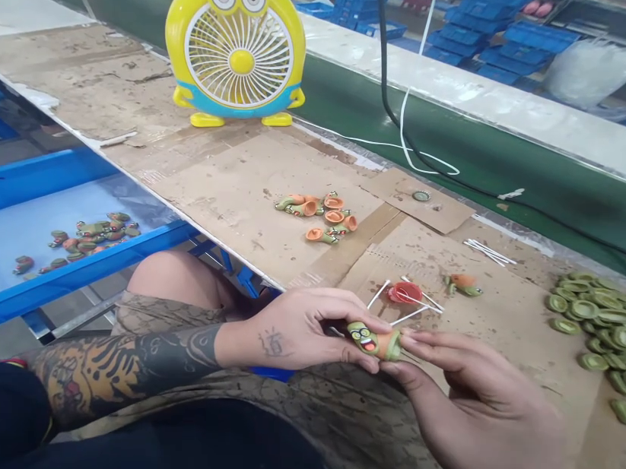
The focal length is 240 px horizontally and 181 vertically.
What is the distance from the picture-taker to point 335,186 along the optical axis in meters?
0.473

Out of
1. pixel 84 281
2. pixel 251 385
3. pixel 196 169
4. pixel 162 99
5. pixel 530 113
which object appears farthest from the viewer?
pixel 530 113

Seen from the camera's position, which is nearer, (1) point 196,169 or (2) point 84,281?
(1) point 196,169

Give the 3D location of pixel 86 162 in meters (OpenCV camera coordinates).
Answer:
(-0.622, -0.263, 0.564)

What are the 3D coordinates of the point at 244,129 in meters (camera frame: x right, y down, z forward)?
(-0.155, -0.310, 0.512)

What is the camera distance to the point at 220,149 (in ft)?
1.513

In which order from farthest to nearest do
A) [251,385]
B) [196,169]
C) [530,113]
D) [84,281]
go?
1. [530,113]
2. [84,281]
3. [196,169]
4. [251,385]

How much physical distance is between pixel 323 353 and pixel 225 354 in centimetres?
8.6

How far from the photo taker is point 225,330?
21.5cm

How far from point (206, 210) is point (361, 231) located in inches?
10.67

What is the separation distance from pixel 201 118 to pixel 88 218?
1.481ft

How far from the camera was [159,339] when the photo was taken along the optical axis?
0.719 ft

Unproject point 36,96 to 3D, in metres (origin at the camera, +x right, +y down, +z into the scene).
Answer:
(-0.615, -0.410, 0.436)

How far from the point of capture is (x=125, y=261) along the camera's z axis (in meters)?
0.489

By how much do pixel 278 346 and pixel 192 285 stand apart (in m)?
0.286

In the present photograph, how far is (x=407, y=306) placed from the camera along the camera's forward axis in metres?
0.369

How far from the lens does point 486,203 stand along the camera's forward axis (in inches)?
21.65

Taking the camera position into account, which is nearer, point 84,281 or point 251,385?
point 251,385

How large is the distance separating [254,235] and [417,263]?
0.273m

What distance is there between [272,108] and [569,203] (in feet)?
2.289

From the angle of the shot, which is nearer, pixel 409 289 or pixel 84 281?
pixel 409 289

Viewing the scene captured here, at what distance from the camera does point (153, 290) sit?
1.217 ft

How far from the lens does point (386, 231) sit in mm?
440
